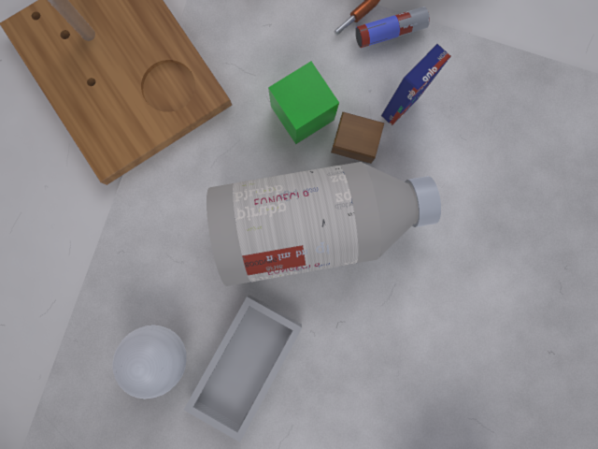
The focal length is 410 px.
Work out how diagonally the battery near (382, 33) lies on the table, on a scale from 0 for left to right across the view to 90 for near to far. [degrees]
18
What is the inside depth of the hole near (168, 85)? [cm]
0.4
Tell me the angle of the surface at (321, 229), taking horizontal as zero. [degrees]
16
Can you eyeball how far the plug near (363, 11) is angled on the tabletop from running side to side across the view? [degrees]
42
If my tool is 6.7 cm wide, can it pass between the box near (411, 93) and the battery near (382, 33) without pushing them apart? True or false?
false
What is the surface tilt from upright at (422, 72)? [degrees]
90
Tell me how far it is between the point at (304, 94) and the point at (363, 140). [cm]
4.9
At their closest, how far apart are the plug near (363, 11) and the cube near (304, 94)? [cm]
3.9
